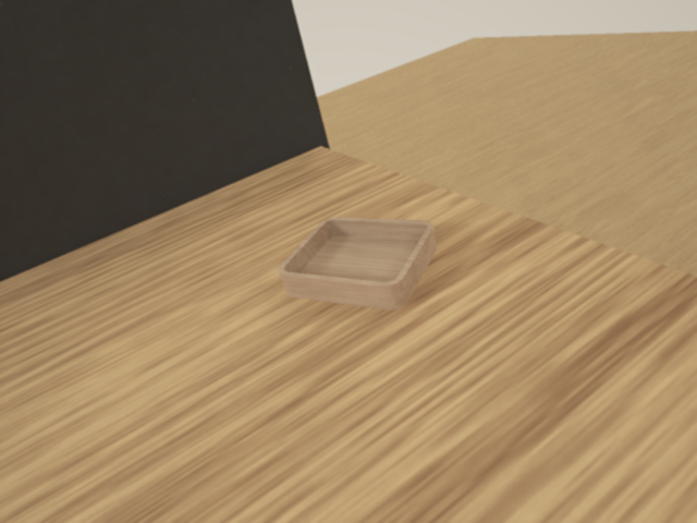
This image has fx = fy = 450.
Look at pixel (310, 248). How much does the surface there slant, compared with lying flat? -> About 88°.
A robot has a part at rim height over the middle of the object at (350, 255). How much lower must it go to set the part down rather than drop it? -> About 0.6 in.
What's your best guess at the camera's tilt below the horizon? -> About 32°.
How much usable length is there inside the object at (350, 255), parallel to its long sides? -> About 3.4 in.
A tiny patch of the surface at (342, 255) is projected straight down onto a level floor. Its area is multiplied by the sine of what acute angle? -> About 90°.
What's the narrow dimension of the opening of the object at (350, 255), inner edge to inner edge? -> About 2.9 in.
